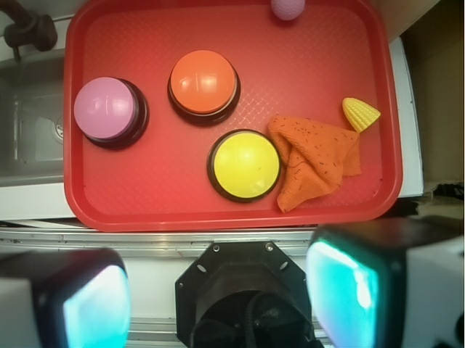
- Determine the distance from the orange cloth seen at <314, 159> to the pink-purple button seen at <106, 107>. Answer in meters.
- 0.236 meters
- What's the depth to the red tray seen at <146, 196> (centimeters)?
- 29.1 centimeters
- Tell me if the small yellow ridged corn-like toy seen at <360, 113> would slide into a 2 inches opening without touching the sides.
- yes
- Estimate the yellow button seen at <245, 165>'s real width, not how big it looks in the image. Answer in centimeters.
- 8.1 centimeters
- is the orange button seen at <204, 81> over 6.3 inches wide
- no
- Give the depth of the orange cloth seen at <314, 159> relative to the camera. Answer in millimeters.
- 252 millimeters
